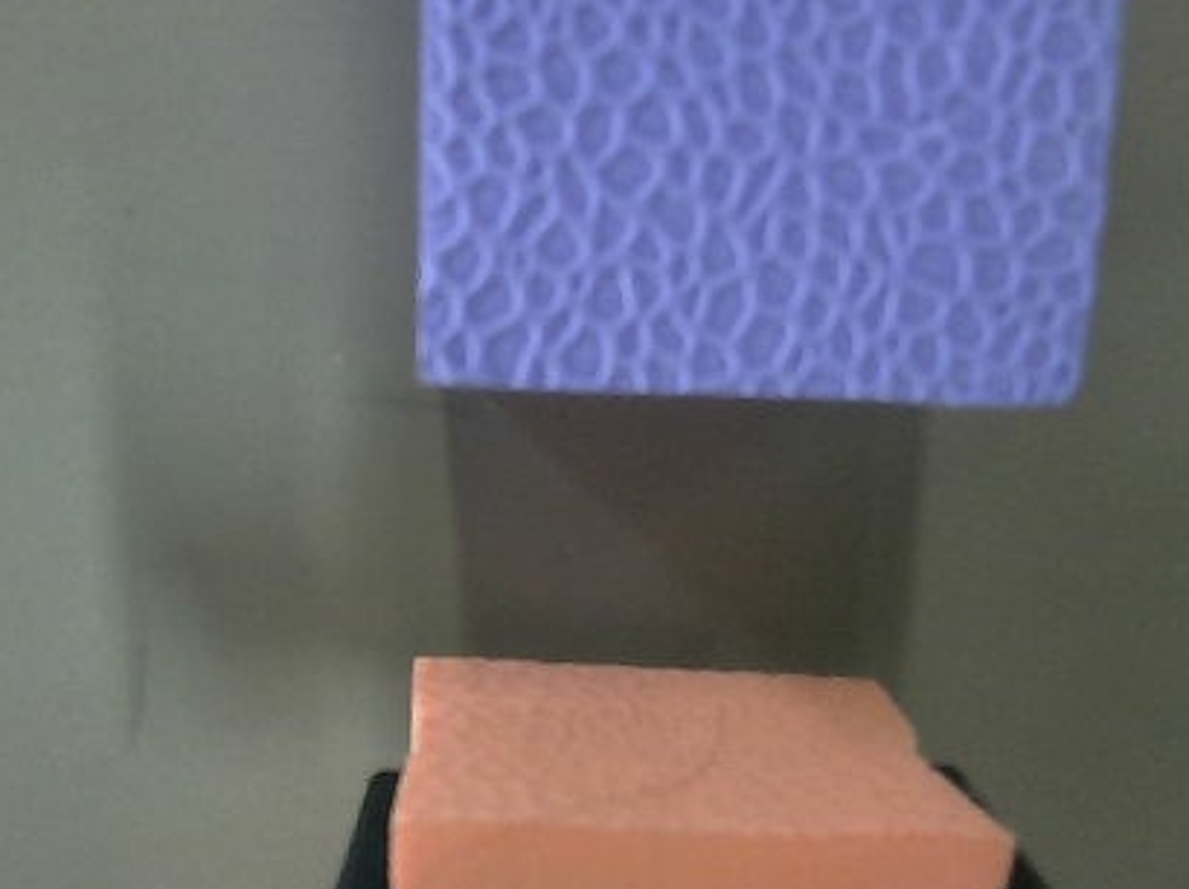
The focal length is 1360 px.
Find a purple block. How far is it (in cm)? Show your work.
Location: (771, 76)
Endpoints: (422, 101), (1111, 109)
Apparent span = √((1111 - 422)² + (109 - 101)²) = 689 px
Physical span ≈ 5.6 cm
Distance = focal length × physical span / apparent span = 1360 × 5.6 / 689 = 11.1 cm
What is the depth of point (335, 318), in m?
0.173
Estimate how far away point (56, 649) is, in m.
0.178
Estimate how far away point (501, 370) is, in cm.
11.1
